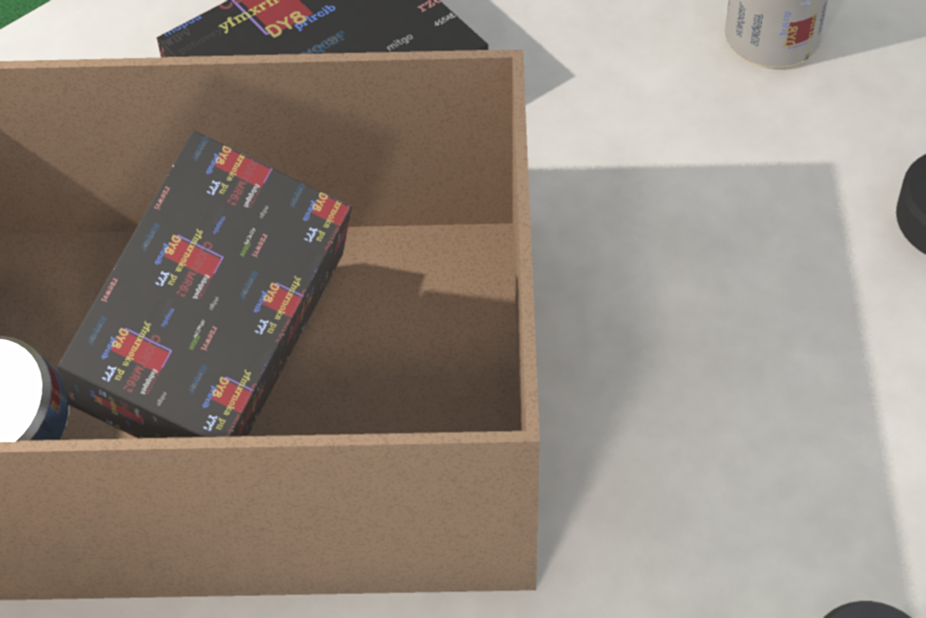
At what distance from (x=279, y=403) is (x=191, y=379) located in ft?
0.65

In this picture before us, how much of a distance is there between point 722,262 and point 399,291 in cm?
22.9

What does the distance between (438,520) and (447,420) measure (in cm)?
15.1

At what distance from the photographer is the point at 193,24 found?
1342mm

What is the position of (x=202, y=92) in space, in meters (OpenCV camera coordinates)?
(-0.171, -0.142, 1.184)

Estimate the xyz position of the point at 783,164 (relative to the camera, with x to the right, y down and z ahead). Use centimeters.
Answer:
(23.6, -10.6, 132.7)

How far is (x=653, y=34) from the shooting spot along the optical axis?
1.41 metres

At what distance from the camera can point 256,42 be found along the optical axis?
1.33 m

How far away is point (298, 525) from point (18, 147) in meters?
0.36

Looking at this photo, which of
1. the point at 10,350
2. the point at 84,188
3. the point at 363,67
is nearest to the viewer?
the point at 10,350

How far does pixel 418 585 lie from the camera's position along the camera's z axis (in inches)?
43.86

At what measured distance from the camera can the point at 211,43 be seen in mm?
1329

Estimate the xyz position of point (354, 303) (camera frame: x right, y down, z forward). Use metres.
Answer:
(-0.075, -0.004, 1.254)

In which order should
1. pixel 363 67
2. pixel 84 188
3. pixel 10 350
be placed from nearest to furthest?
pixel 10 350 < pixel 363 67 < pixel 84 188

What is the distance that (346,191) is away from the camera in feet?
4.15

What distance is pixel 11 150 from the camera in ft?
4.03

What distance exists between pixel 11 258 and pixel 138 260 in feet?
0.95

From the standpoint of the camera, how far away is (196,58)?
45.92 inches

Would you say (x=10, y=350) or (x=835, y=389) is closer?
(x=10, y=350)

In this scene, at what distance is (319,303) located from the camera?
125.5cm

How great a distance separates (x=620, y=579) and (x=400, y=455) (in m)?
0.20

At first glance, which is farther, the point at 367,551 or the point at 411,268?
the point at 411,268

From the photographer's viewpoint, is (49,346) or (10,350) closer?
(10,350)
